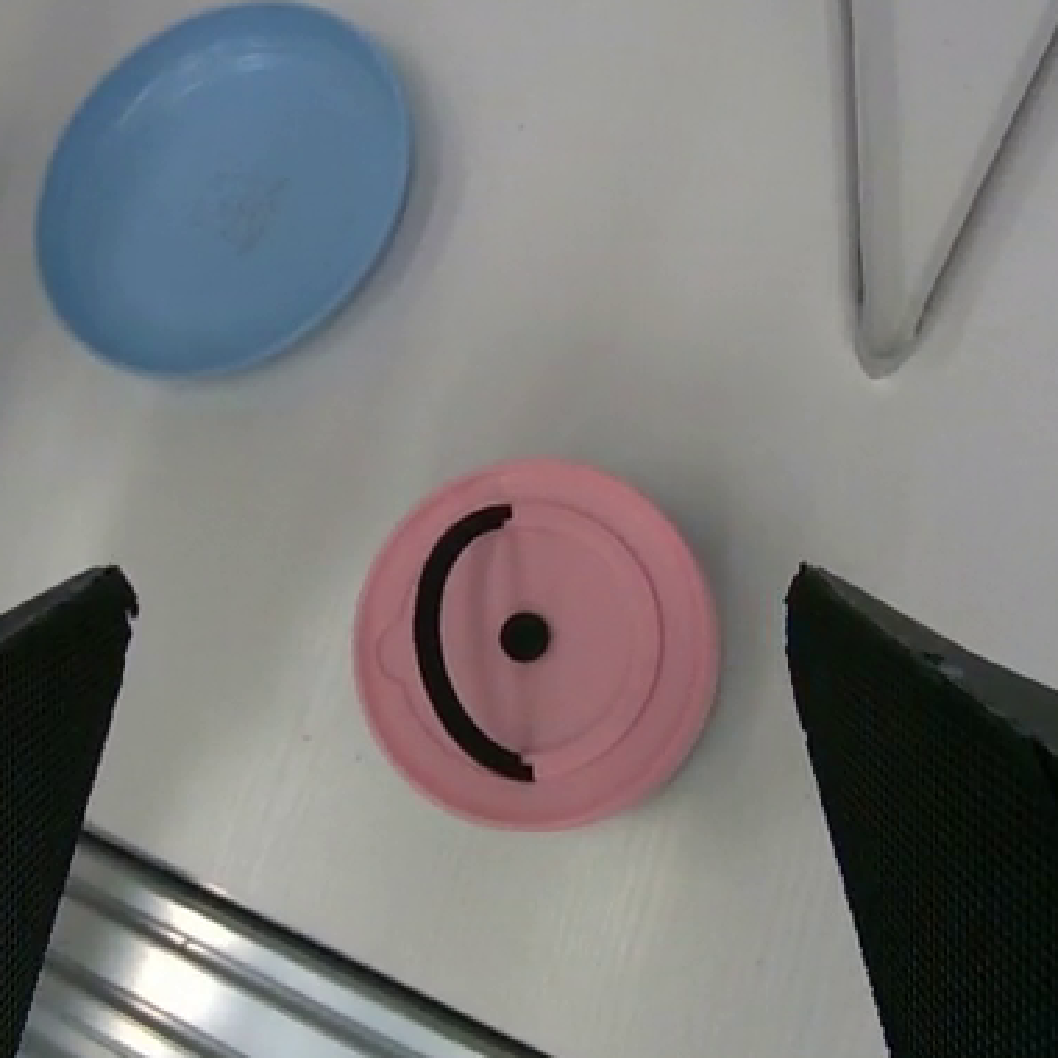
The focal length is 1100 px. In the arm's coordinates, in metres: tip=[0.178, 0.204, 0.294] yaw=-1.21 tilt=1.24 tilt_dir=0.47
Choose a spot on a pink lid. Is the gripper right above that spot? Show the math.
Pink lid: pixel (535, 633)
Going straight down, the gripper lands at: (660, 727)
Offset right in the image ≈ -0.041 m
Offset up in the image ≈ 0.031 m
Image right, in the arm's axes = (cos(yaw), sin(yaw)) = (cos(-1.21), sin(-1.21)) = (0.353, -0.936)
Image up, in the arm's axes = (-sin(yaw), cos(yaw)) = (0.936, 0.353)
Move = offset right × image right + offset up × image up = -0.041 × (0.353, -0.936) + 0.031 × (0.936, 0.353) = (0.015, 0.049) m
Target = tip + move = (0.178, 0.204) + (0.015, 0.049) = (0.193, 0.253) m
Length of the move = √(0.015² + 0.049²) = 0.051 m
Lined up (within 0.02 m)? 0.051 ≥ 0.02, so no
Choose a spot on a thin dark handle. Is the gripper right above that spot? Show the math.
Thin dark handle: pixel (430, 599)
Going straight down, the gripper lands at: (660, 727)
Offset right in the image ≈ -0.077 m
Offset up in the image ≈ 0.044 m
Image right, in the arm's axes = (cos(yaw), sin(yaw)) = (cos(-1.21), sin(-1.21)) = (0.353, -0.936)
Image up, in the arm's axes = (-sin(yaw), cos(yaw)) = (0.936, 0.353)
Move = offset right × image right + offset up × image up = -0.077 × (0.353, -0.936) + 0.044 × (0.936, 0.353) = (0.014, 0.088) m
Target = tip + move = (0.178, 0.204) + (0.014, 0.088) = (0.192, 0.292) m
Length of the move = √(0.014² + 0.088²) = 0.089 m
Lined up (within 0.02 m)? 0.089 ≥ 0.02, so no
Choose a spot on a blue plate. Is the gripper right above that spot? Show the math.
Blue plate: pixel (226, 187)
Going straight down, the gripper lands at: (660, 727)
Offset right in the image ≈ -0.207 m
Offset up in the image ≈ 0.269 m
Image right, in the arm's axes = (cos(yaw), sin(yaw)) = (cos(-1.21), sin(-1.21)) = (0.353, -0.936)
Image up, in the arm's axes = (-sin(yaw), cos(yaw)) = (0.936, 0.353)
Move = offset right × image right + offset up × image up = -0.207 × (0.353, -0.936) + 0.269 × (0.936, 0.353) = (0.179, 0.289) m
Target = tip + move = (0.178, 0.204) + (0.179, 0.289) = (0.357, 0.493) m
Length of the move = √(0.179² + 0.289²) = 0.340 m
Lined up (within 0.02 m)? 0.340 ≥ 0.02, so no
